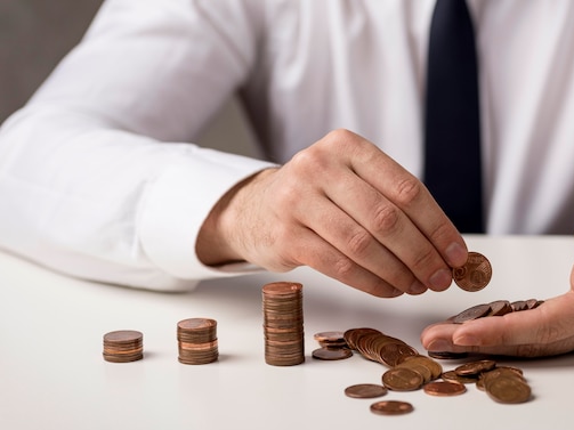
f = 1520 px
How wide should I open the fingers to get around the shirt cuff at pixel (190, 209) in centimetres?
The shirt cuff at pixel (190, 209): about 7.6 centimeters.

Of the pile of loose coins at pixel (422, 373) and the shirt cuff at pixel (190, 209), which lies nearer to the camera?
The pile of loose coins is in front.

Depth reading at the copper coin at pixel (444, 388) in centimetres?
Depth: 72.8 centimeters.

